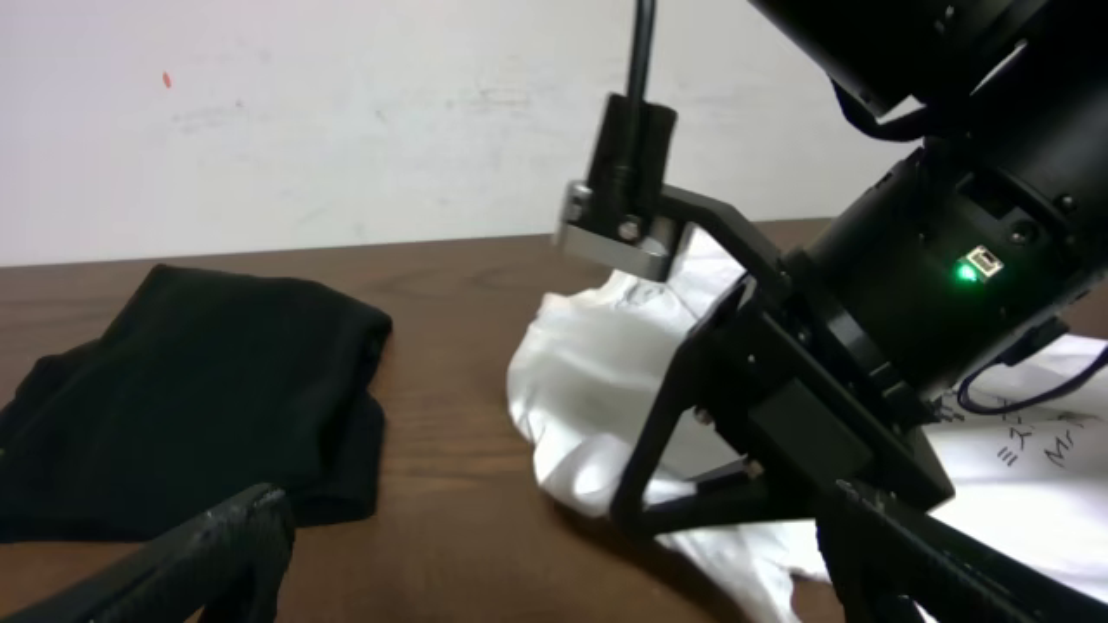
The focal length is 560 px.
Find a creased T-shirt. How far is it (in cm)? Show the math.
Location: (210, 404)
Opposite edges: (12, 403), (374, 403)
Size in pixels = 374 - 12 = 362 px
Physical size ≈ 21.6 cm
Depth = focal length · physical size / size in pixels = 560 · 21.6 / 362 = 33.4 cm
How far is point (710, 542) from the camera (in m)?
0.256
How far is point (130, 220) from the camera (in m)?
0.537
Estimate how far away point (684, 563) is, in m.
0.277
